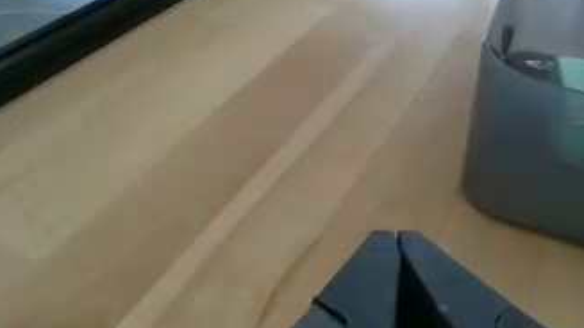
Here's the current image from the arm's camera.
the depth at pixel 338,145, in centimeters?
Close to 31.5 centimeters.

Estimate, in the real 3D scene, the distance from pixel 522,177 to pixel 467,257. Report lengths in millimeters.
They're about 44 millimeters apart.

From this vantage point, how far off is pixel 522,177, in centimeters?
24.7 centimeters, roughly.

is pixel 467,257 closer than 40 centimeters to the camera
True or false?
True.

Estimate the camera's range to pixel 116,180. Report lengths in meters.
Estimated at 0.290 meters.

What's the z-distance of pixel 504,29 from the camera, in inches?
Its depth is about 14.9 inches.

